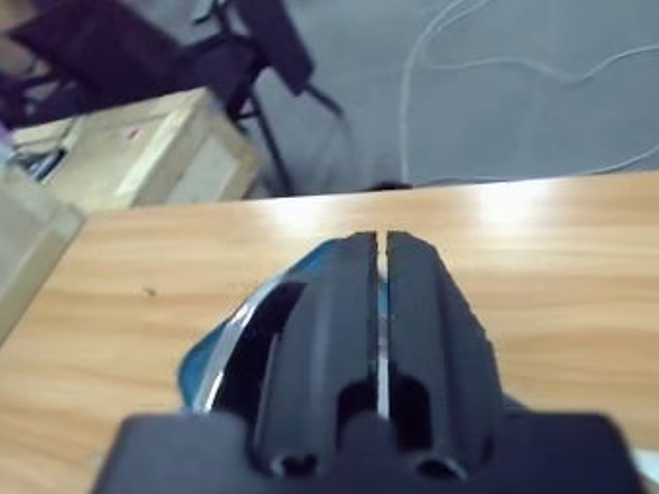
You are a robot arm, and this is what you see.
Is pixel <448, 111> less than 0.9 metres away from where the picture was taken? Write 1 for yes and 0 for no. 0
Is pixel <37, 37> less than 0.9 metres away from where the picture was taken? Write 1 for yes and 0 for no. 0
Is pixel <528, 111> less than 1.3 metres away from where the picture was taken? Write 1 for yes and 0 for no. 0
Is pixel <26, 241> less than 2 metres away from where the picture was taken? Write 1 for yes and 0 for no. 1
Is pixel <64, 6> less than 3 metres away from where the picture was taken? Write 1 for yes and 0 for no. 1
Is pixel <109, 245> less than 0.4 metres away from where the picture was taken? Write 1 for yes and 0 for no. 0
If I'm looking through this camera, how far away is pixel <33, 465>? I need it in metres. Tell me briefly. Pixel <33, 465> appears at a camera distance of 0.65 metres.
